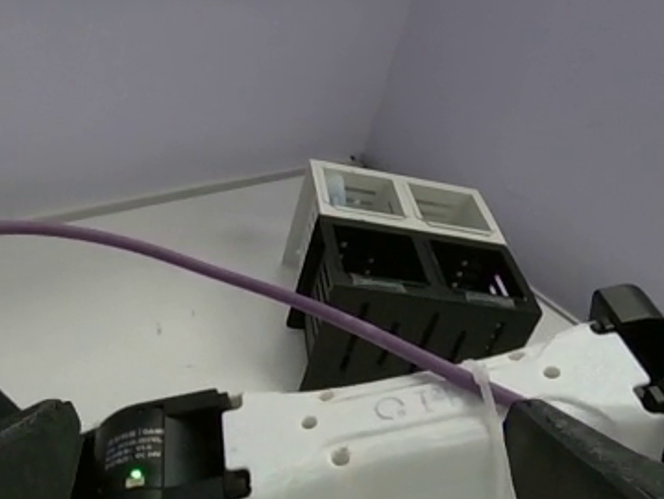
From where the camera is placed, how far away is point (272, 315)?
28.68 inches

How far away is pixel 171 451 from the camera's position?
0.283 meters

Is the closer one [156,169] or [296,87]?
[156,169]

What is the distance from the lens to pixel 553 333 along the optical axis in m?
0.844

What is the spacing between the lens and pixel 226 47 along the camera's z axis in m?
0.856

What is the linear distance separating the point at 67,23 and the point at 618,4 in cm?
58.3

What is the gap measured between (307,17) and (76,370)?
53.5 centimetres

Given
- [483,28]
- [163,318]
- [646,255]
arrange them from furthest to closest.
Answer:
[483,28] > [646,255] > [163,318]

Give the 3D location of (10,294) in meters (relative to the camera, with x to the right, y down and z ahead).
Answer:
(-0.292, 0.041, 0.648)

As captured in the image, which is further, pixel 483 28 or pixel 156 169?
pixel 483 28

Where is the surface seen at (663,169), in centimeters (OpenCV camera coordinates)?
(36.9, -8.8, 82.7)

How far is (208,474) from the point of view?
27.8 centimetres

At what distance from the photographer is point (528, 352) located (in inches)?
12.58

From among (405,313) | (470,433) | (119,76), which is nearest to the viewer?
(470,433)

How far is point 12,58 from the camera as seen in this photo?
68.6 cm

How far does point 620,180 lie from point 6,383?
69.4 cm

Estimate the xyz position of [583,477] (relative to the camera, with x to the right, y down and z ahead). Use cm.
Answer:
(3.8, 3.4, 10.7)

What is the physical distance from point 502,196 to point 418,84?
7.93 inches

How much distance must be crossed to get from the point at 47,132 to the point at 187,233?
17.7cm

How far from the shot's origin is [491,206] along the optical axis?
99.5 cm

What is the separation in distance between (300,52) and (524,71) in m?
0.279

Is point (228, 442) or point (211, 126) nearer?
point (228, 442)

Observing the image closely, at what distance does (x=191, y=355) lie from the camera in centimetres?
64.5
